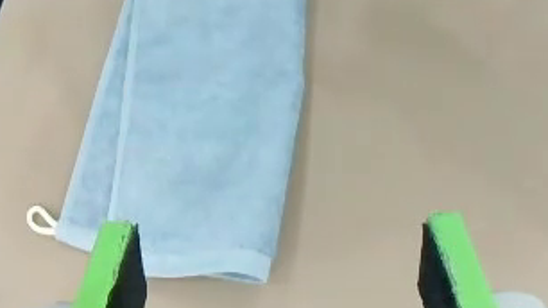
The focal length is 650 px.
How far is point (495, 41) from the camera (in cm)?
59.2
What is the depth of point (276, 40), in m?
0.588
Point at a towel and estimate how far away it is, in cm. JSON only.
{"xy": [194, 99], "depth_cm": 56.1}
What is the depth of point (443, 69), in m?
0.578
